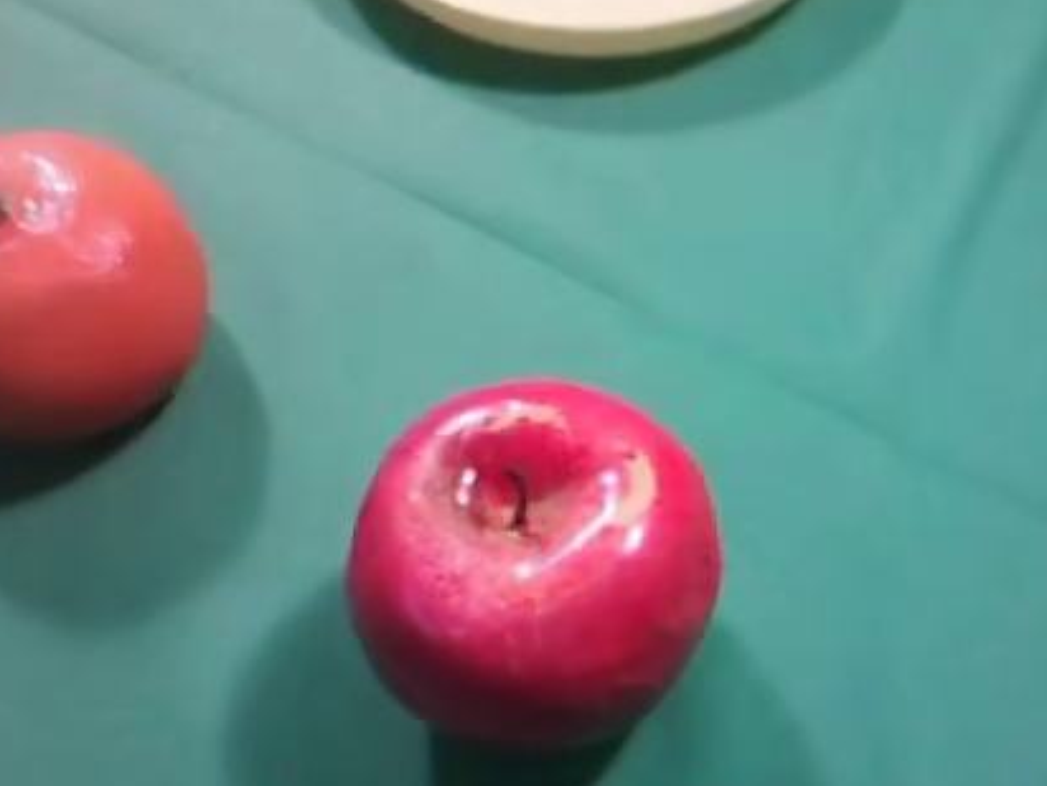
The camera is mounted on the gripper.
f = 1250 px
How wide does the apple at (x=537, y=535) measure (centimetres)? -> 7.3 cm
At what distance from the camera does the apple at (x=537, y=535) appear (centimetres)? -> 24.2 cm
